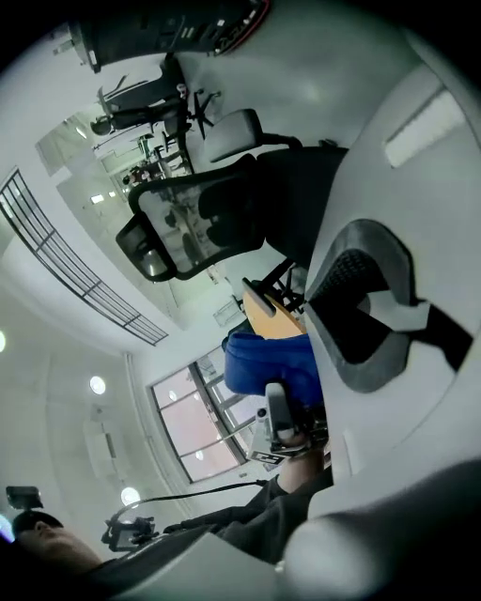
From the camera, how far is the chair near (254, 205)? Around 0.60 m.
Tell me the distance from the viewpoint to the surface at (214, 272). Around 6.50 m.
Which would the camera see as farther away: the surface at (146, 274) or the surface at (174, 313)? The surface at (174, 313) is more distant.
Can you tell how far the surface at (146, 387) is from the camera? Roughly 4.08 m.
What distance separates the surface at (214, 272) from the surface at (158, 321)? Around 3.35 m.
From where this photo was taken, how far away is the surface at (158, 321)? 4.33 m.
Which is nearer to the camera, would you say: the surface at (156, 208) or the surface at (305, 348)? The surface at (305, 348) is nearer the lens.
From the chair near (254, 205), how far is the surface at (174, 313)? roughly 5.73 m
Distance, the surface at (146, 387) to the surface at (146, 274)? Looks like 5.43 m.
